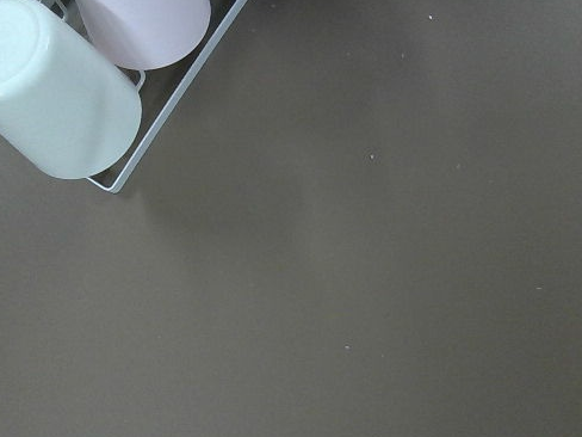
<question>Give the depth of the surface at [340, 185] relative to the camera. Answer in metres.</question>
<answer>0.356 metres</answer>
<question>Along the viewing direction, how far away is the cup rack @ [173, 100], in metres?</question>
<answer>0.363 metres</answer>
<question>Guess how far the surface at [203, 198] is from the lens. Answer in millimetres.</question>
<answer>358 millimetres</answer>
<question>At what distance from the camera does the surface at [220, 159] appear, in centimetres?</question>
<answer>36.0 centimetres</answer>
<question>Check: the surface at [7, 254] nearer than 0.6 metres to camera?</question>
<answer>yes</answer>
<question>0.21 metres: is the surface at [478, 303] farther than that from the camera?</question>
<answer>yes</answer>
